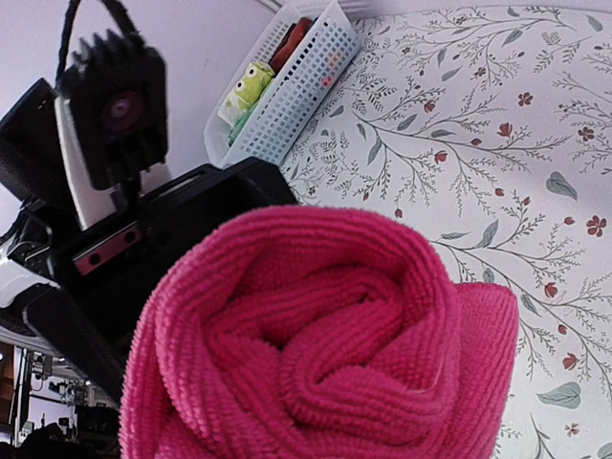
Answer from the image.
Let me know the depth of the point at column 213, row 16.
0.578 m.
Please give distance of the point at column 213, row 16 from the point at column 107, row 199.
0.625 m.
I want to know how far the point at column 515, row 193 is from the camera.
0.237 m.
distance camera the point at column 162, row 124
0.110 m.
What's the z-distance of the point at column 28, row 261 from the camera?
0.181 m.
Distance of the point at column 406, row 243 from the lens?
0.061 m.
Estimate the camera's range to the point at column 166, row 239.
0.143 m.
